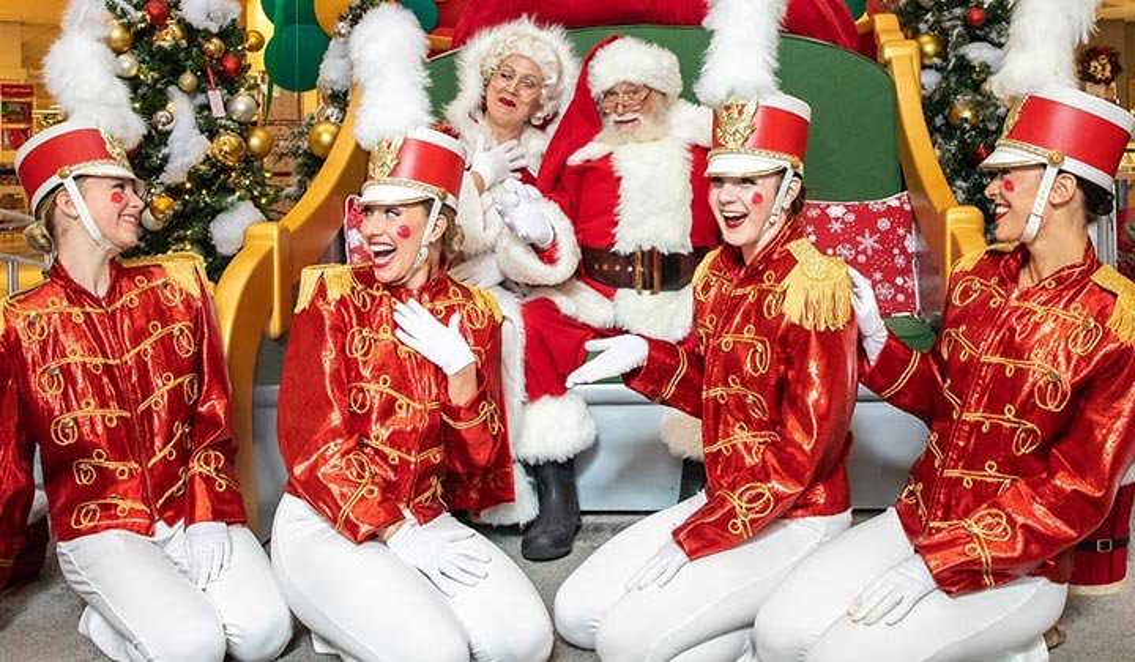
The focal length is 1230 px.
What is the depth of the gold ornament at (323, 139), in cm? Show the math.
Edge pixels: (331, 121), (315, 156)
Actual size ≈ 13.1 cm
Size in pixels = √((331 - 315)² + (156 - 121)²) = 38 px
Distance from the camera = focal length × actual size / size in pixels = 1230 × 13.1 / 38 = 424.0 cm
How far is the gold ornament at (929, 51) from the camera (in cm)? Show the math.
Edge pixels: (929, 32), (929, 65)
Actual size ≈ 12.1 cm
Size in pixels = 65 - 32 = 33 px
Distance from the camera = focal length × actual size / size in pixels = 1230 × 12.1 / 33 = 451.0 cm
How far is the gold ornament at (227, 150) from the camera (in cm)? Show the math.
Edge pixels: (209, 148), (246, 148)
Actual size ≈ 11.9 cm
Size in pixels = 246 - 209 = 37 px
Distance from the camera = focal length × actual size / size in pixels = 1230 × 11.9 / 37 = 395.6 cm
